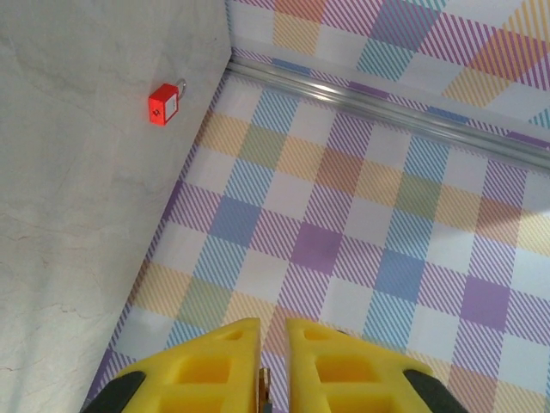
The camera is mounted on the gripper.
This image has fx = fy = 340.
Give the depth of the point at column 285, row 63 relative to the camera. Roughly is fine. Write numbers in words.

Seventy-three centimetres

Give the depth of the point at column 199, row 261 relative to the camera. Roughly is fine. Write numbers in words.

Sixty-eight centimetres

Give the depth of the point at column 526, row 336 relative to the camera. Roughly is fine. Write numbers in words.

Sixty-five centimetres

